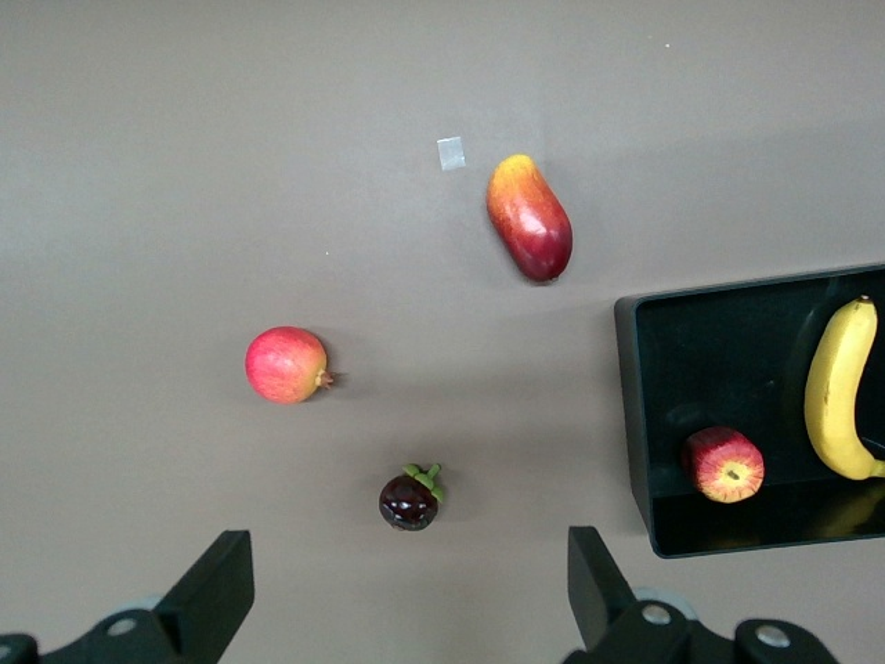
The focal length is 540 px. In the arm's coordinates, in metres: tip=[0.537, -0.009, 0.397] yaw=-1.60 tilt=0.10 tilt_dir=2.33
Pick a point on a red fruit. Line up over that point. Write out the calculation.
Red fruit: pixel (284, 358)
Spot straight below the gripper: (464, 336)
Error right in the image ≈ -0.169 m
Error up in the image ≈ -0.009 m
Image right, in the arm's axes = (cos(yaw), sin(yaw)) = (cos(-1.60), sin(-1.60)) = (-0.029, -1.000)
Image up, in the arm's axes = (-sin(yaw), cos(yaw)) = (1.000, -0.029)
Move = error right × image right + error up × image up = -0.169 × (-0.029, -1.000) + (-0.009) × (1.000, -0.029) = (-0.004, 0.169) m
Goal = tip + move = (0.537, -0.009) + (-0.004, 0.169) = (0.533, 0.160) m
Length of the move = √((-0.004)² + 0.169²) = 0.169 m
Lined up before the move (within 0.02 m)? 0.169 ≥ 0.02, so no
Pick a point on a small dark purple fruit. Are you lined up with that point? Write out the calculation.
Small dark purple fruit: pixel (410, 498)
Spot straight below the gripper: (464, 336)
Error right in the image ≈ -0.055 m
Error up in the image ≈ -0.155 m
Image right, in the arm's axes = (cos(yaw), sin(yaw)) = (cos(-1.60), sin(-1.60)) = (-0.029, -1.000)
Image up, in the arm's axes = (-sin(yaw), cos(yaw)) = (1.000, -0.029)
Move = error right × image right + error up × image up = -0.055 × (-0.029, -1.000) + (-0.155) × (1.000, -0.029) = (-0.153, 0.059) m
Goal = tip + move = (0.537, -0.009) + (-0.153, 0.059) = (0.384, 0.050) m
Length of the move = √((-0.153)² + 0.059²) = 0.164 m
Lined up (within 0.02 m)? 0.164 ≥ 0.02, so no
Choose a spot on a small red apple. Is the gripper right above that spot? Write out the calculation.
Small red apple: pixel (723, 464)
Spot straight below the gripper: (464, 336)
Error right in the image ≈ 0.246 m
Error up in the image ≈ -0.116 m
Image right, in the arm's axes = (cos(yaw), sin(yaw)) = (cos(-1.60), sin(-1.60)) = (-0.029, -1.000)
Image up, in the arm's axes = (-sin(yaw), cos(yaw)) = (1.000, -0.029)
Move = error right × image right + error up × image up = 0.246 × (-0.029, -1.000) + (-0.116) × (1.000, -0.029) = (-0.123, -0.243) m
Goal = tip + move = (0.537, -0.009) + (-0.123, -0.243) = (0.414, -0.252) m
Length of the move = √((-0.123)² + (-0.243)²) = 0.272 m
Lined up (within 0.02 m)? 0.272 ≥ 0.02, so no
